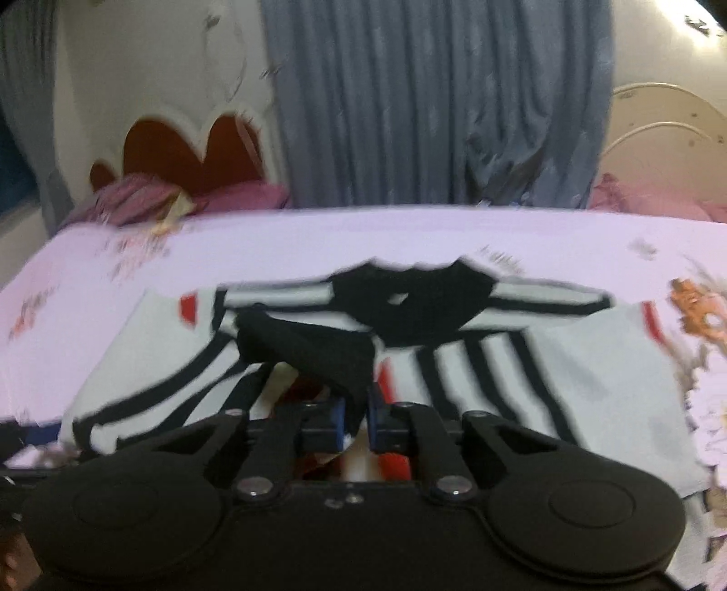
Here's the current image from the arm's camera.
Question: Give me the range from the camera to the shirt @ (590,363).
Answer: It's roughly 0.206 m from the lens.

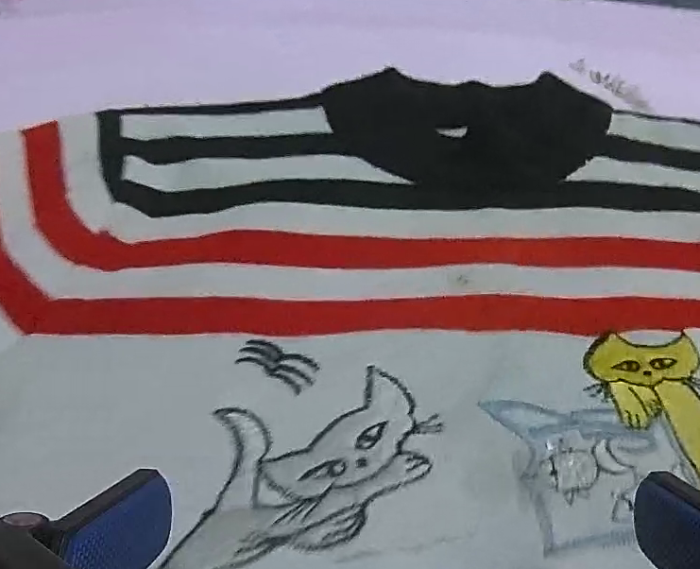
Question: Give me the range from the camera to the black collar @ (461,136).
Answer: It's roughly 0.356 m from the lens.

